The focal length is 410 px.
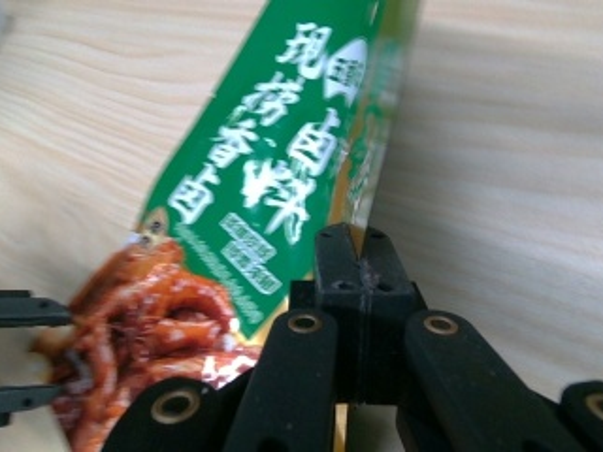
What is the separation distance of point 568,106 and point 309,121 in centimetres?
9.7

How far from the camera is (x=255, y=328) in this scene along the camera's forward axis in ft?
0.495

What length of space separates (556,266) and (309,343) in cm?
10.8

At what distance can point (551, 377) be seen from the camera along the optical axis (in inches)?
4.92

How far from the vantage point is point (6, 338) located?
0.221 meters

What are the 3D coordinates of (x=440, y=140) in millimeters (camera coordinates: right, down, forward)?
(56, -35, 165)

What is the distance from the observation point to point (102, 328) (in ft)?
0.601

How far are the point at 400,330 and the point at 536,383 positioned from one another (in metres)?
0.079

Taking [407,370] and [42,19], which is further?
[42,19]

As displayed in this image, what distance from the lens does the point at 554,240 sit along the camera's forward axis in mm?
137

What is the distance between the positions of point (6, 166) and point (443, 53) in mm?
285

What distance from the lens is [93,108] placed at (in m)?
0.264

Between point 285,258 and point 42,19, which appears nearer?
point 285,258

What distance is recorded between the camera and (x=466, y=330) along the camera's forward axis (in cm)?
6.9

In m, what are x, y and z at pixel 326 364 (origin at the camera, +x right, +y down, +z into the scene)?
(0.004, 0.021, 0.061)

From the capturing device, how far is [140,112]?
0.802 ft

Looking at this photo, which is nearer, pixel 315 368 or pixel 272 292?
pixel 315 368
